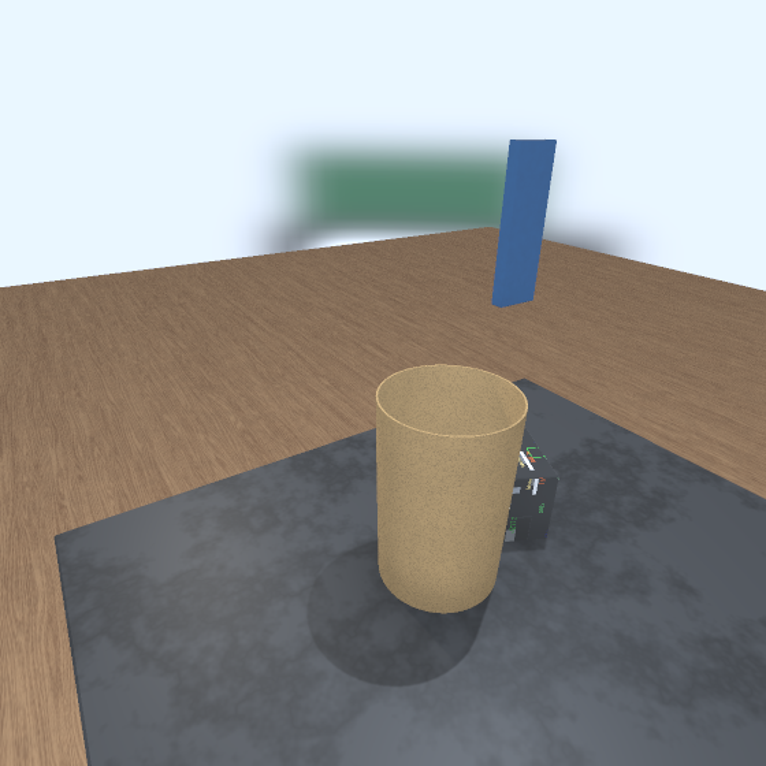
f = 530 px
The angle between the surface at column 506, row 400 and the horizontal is 89°.
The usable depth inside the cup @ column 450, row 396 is 145 mm.
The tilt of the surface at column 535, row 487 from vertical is 0°.
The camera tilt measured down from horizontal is 27°.
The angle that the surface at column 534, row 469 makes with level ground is 1°.
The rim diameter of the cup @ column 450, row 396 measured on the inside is 96 mm.
